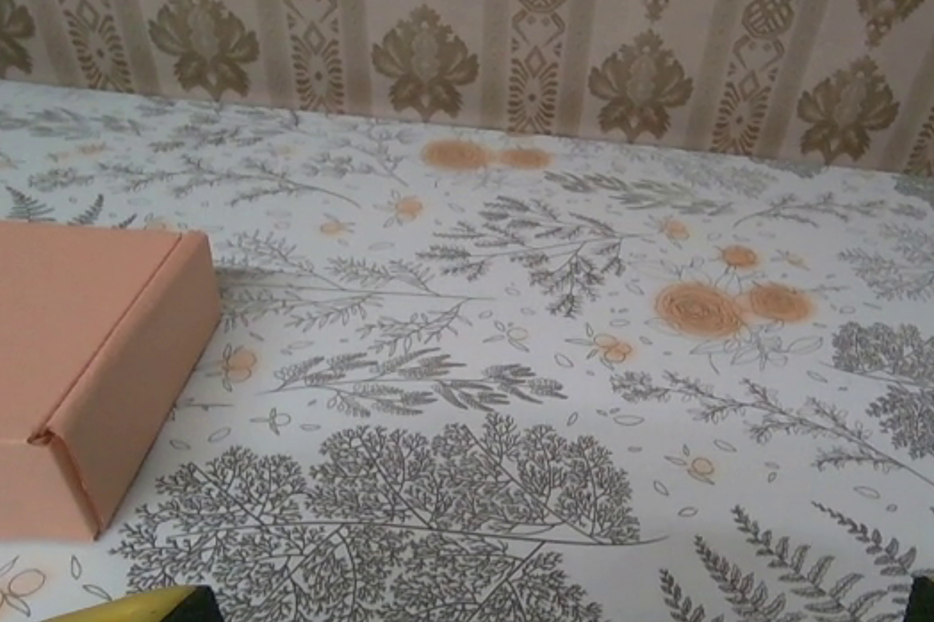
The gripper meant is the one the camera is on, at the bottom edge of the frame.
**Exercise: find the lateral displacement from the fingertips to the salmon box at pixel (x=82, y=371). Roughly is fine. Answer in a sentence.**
The horizontal offset in the image from the tool tip to the salmon box at pixel (x=82, y=371) is 13 cm left.

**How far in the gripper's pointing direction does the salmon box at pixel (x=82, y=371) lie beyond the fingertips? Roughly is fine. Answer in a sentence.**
The gripper's remaining advance to be level with the salmon box at pixel (x=82, y=371) is 10 cm.

